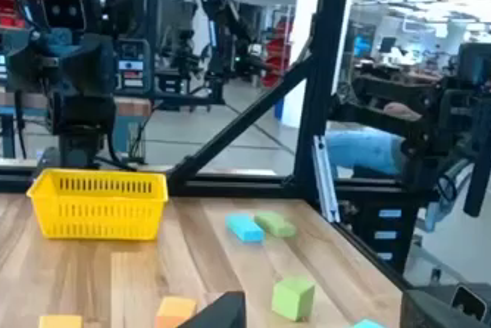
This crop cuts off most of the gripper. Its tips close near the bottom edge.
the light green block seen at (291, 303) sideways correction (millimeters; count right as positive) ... -7
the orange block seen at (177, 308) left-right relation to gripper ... left
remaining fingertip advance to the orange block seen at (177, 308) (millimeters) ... 256
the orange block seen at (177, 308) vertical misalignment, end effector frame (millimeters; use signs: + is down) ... 140
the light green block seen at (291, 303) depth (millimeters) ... 457
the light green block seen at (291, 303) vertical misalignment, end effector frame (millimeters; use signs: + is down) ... 164
